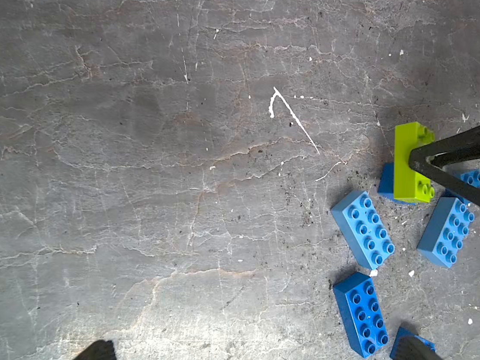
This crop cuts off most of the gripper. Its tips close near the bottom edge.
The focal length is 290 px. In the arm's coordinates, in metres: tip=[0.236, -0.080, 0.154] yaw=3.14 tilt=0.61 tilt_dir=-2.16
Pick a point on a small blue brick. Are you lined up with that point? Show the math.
Small blue brick: pixel (363, 229)
Where the gripper would land if it went straight down: (188, 268)
Offset right in the image ~ 0.153 m
Offset up in the image ~ 0.024 m
Image right, in the arm's axes = (cos(yaw), sin(yaw)) = (cos(3.14), sin(3.14)) = (-1.000, 0.002)
Image up, in the arm's axes = (-sin(yaw), cos(yaw)) = (-0.002, -1.000)
Move = offset right * image right + offset up * image up = 0.153 * (-1.000, 0.002) + 0.024 * (-0.002, -1.000) = (-0.153, -0.024) m
Target = tip + move = (0.236, -0.080) + (-0.153, -0.024) = (0.083, -0.104) m
Distance to move = sqrt((-0.153)**2 + (-0.024)**2) = 0.155 m
Lined up (within 0.02 m)? 0.155 >= 0.02, so no
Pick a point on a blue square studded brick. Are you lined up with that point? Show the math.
Blue square studded brick: pixel (447, 229)
Where the gripper would land if it went straight down: (188, 268)
Offset right in the image ~ 0.261 m
Offset up in the image ~ 0.020 m
Image right, in the arm's axes = (cos(yaw), sin(yaw)) = (cos(3.14), sin(3.14)) = (-1.000, 0.002)
Image up, in the arm's axes = (-sin(yaw), cos(yaw)) = (-0.002, -1.000)
Move = offset right * image right + offset up * image up = 0.261 * (-1.000, 0.002) + 0.020 * (-0.002, -1.000) = (-0.261, -0.019) m
Target = tip + move = (0.236, -0.080) + (-0.261, -0.019) = (-0.025, -0.099) m
Distance to move = sqrt((-0.261)**2 + (-0.019)**2) = 0.262 m
Lined up (within 0.02 m)? 0.262 >= 0.02, so no
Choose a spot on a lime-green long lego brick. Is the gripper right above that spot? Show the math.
Lime-green long lego brick: pixel (412, 136)
Where the gripper would land if it went straight down: (188, 268)
Offset right in the image ~ 0.183 m
Offset up in the image ~ 0.100 m
Image right, in the arm's axes = (cos(yaw), sin(yaw)) = (cos(3.14), sin(3.14)) = (-1.000, 0.002)
Image up, in the arm's axes = (-sin(yaw), cos(yaw)) = (-0.002, -1.000)
Move = offset right * image right + offset up * image up = 0.183 * (-1.000, 0.002) + 0.100 * (-0.002, -1.000) = (-0.183, -0.100) m
Target = tip + move = (0.236, -0.080) + (-0.183, -0.100) = (0.053, -0.180) m
Distance to move = sqrt((-0.183)**2 + (-0.100)**2) = 0.209 m
Lined up (within 0.02 m)? 0.209 >= 0.02, so no
